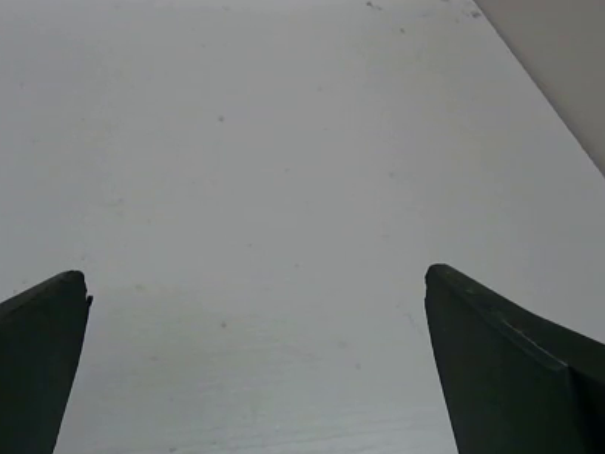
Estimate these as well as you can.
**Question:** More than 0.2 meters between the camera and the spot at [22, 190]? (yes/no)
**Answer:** Yes

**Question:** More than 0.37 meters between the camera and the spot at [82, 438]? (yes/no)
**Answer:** No

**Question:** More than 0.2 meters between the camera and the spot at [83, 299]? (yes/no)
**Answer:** No

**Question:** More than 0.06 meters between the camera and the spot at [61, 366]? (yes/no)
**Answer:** Yes

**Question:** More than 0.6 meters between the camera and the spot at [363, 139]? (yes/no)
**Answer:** No

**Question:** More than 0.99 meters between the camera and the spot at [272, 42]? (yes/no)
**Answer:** No

